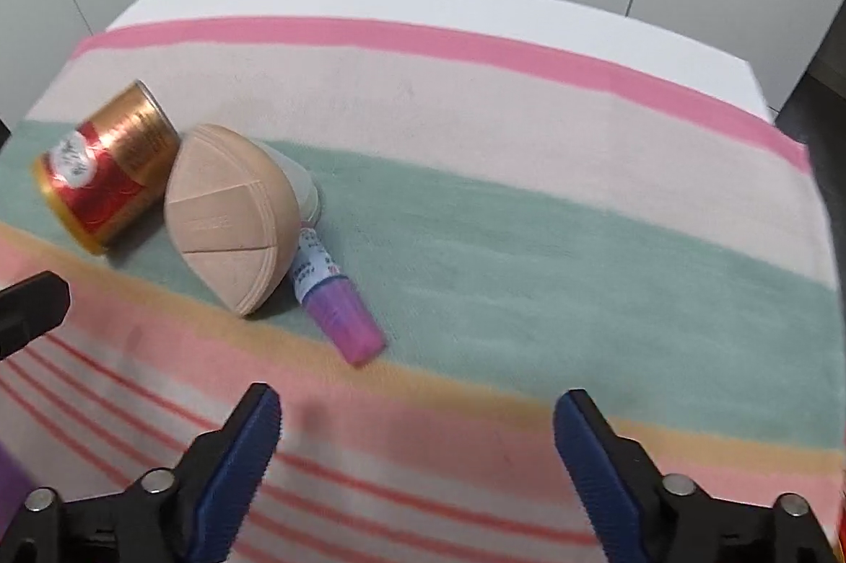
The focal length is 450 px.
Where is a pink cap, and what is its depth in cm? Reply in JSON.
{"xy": [333, 304], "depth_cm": 14.6}
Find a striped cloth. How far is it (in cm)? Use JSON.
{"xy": [546, 223], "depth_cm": 17.4}
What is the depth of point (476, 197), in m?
0.18
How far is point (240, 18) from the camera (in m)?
0.26
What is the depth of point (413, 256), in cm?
17.0
